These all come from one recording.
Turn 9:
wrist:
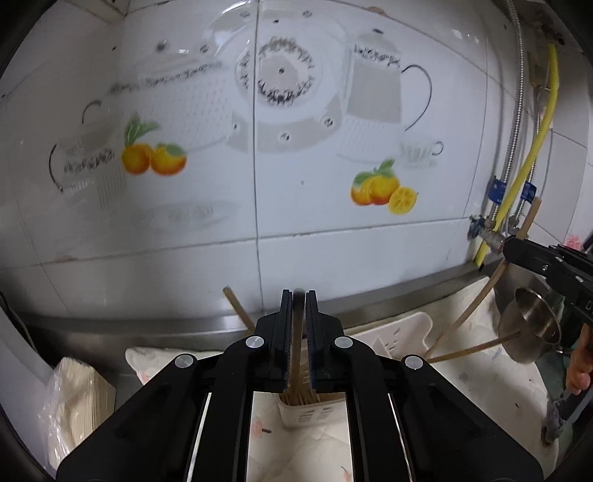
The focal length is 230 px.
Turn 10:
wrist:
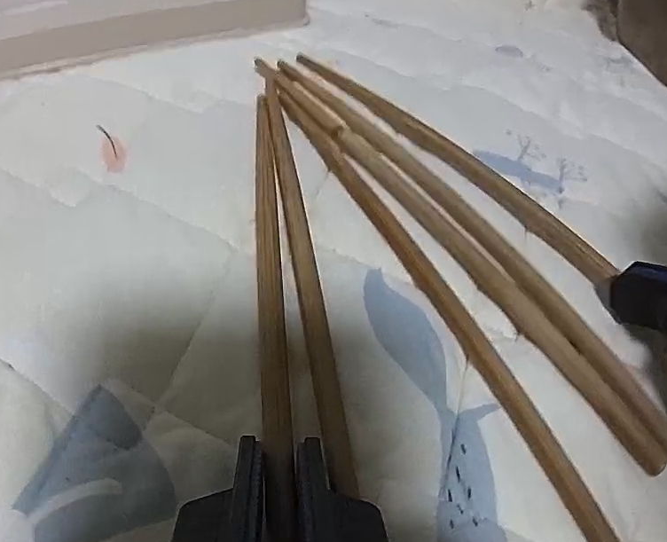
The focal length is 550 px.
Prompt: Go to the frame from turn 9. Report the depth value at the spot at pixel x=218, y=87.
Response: 14.8 centimeters

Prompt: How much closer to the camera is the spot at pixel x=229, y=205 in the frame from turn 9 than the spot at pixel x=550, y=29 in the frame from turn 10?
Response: 17.9 centimeters

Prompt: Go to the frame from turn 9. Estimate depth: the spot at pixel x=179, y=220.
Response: 19.9 centimeters

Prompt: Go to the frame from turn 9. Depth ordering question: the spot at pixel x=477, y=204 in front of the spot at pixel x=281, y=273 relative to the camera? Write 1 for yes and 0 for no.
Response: 0

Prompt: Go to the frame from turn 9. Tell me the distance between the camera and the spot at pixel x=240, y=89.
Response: 15.4 centimeters

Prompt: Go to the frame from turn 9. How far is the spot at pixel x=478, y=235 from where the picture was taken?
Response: 35.4 centimeters

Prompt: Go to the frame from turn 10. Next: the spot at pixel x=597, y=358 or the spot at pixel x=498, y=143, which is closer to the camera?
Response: the spot at pixel x=597, y=358

